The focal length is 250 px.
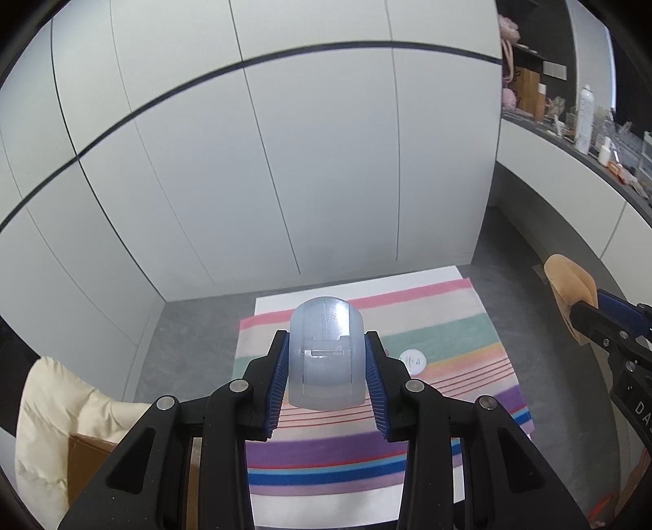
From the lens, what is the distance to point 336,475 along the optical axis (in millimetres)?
322

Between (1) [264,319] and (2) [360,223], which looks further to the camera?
(2) [360,223]

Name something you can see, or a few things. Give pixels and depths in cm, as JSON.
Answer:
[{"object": "small white round disc", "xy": [413, 362], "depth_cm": 43.8}, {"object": "striped towel", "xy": [448, 330], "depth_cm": 48.5}, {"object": "translucent bluish plastic case", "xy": [325, 355], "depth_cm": 11.0}]

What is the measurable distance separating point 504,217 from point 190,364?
6.993 ft

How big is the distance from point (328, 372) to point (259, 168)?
851 mm

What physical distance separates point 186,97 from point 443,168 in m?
0.961

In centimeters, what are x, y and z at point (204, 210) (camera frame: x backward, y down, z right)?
(-91.3, -26.6, -48.8)

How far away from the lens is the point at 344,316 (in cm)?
12.2

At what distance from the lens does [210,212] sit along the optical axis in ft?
3.017

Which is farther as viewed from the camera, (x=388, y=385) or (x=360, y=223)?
(x=360, y=223)

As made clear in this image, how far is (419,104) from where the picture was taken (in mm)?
646

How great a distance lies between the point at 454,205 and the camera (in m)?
0.932

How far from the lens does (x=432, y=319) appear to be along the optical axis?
0.512 m

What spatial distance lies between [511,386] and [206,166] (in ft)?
3.601

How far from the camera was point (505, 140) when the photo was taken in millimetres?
653

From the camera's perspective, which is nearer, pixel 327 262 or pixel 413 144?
pixel 413 144

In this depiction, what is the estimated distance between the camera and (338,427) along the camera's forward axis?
387 mm

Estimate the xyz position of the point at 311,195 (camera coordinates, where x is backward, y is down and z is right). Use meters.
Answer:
(-0.899, -0.300, -0.047)
